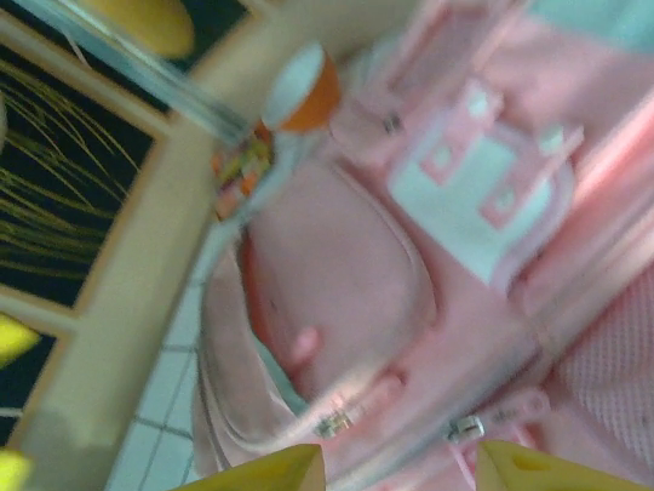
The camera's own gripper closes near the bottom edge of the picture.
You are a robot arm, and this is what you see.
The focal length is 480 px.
**Question:** What is the forward (approach-axis) distance from the jaw tips to the zip pulls seen at (466, 427)? Use cm. Number only.
**Answer:** 9.4

